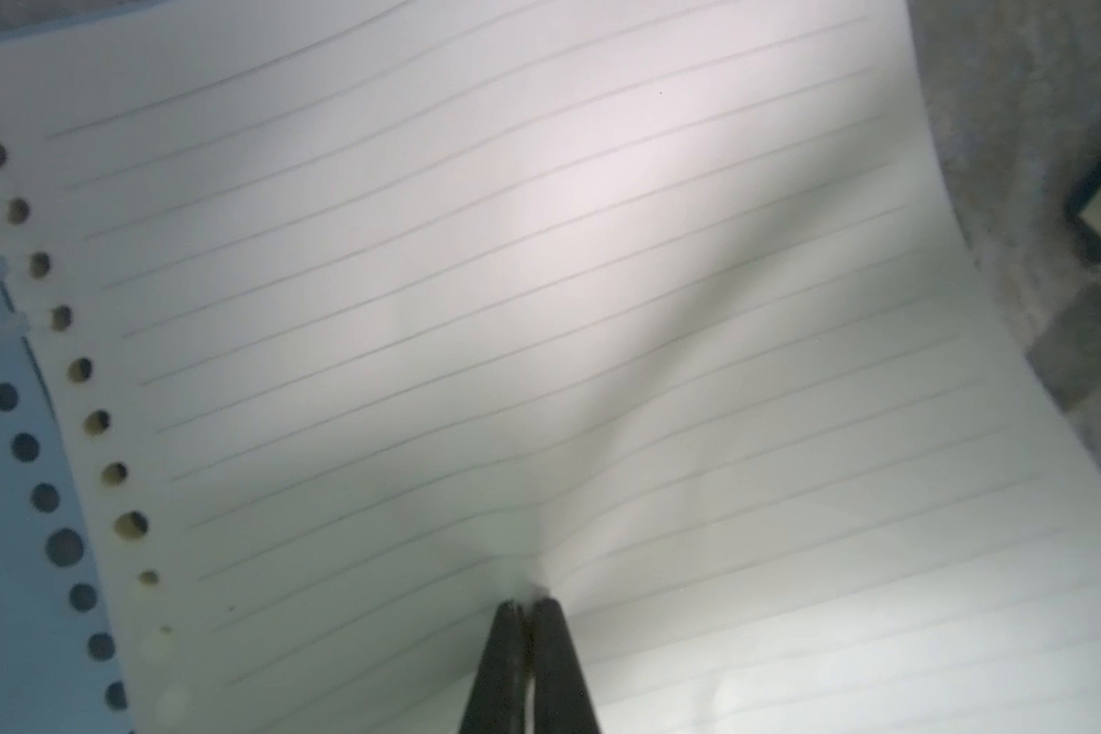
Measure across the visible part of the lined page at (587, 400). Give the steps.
True span ~ 16.3 cm
Edge pixels: (97, 558), (974, 277)
Span in pixels = sqrt((974 - 97)**2 + (558 - 277)**2) = 921 px
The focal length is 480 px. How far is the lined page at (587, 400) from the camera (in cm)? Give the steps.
Depth = focal length * true span / span in pixels = 480 * 16.3 / 921 = 8.5 cm
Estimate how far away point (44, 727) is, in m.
0.086
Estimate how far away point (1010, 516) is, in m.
0.086
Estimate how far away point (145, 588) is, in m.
0.084
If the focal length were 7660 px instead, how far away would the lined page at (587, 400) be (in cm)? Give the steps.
Depth = focal length * true span / span in pixels = 7660 * 16.3 / 921 = 135.6 cm
